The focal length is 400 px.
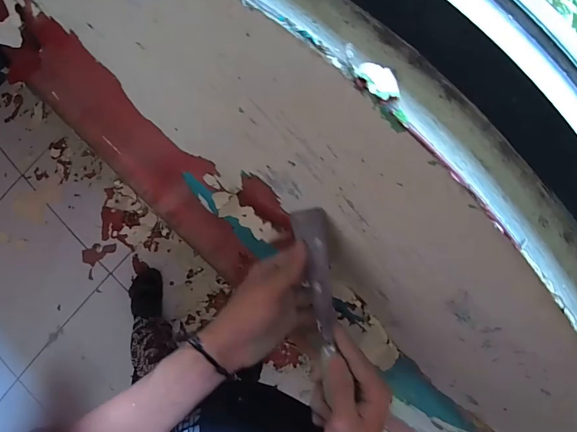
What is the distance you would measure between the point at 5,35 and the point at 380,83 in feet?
2.452

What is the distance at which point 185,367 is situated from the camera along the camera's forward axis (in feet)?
1.152

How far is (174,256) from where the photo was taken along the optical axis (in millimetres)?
1464

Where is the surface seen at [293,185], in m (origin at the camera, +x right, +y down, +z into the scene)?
(0.004, -0.024, 0.315)

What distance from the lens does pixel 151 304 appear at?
1.410 m

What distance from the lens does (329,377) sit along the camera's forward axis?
32.8 cm

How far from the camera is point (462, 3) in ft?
0.464

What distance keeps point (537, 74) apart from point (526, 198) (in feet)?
0.196

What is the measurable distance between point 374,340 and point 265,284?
0.162 metres

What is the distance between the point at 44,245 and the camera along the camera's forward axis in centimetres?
137.1

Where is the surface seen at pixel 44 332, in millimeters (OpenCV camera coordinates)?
(-951, 446, 1321)

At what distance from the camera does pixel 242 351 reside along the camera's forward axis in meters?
0.349

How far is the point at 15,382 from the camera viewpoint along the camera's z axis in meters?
1.230

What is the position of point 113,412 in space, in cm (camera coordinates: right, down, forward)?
(-17.0, 19.1, 33.3)

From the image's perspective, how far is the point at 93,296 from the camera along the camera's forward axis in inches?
54.03
